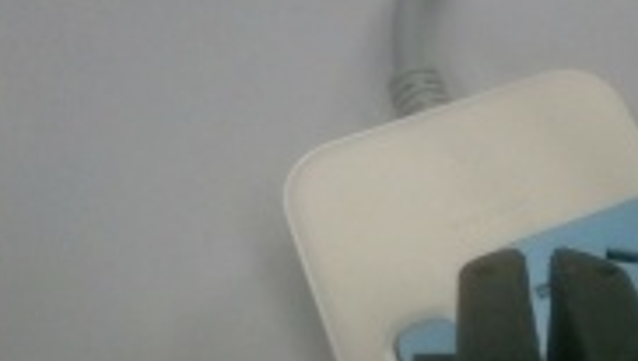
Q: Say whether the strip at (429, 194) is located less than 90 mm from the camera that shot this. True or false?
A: false
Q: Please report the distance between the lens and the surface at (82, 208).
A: 184 mm
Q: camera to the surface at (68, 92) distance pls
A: 199 mm
